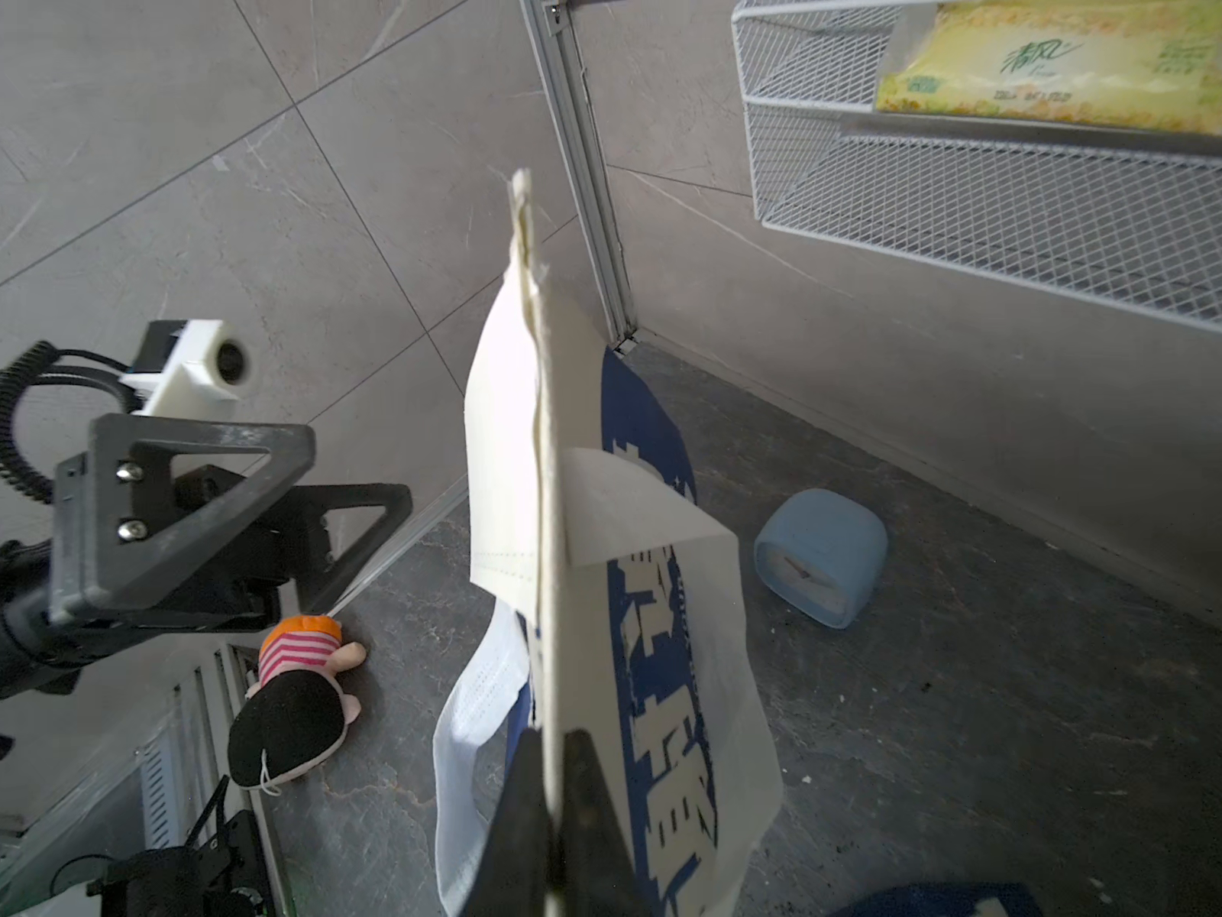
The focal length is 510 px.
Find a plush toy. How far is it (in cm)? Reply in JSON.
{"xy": [287, 730], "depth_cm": 49.0}
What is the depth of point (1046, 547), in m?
0.449
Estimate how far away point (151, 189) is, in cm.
44.7
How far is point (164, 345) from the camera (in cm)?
23.8
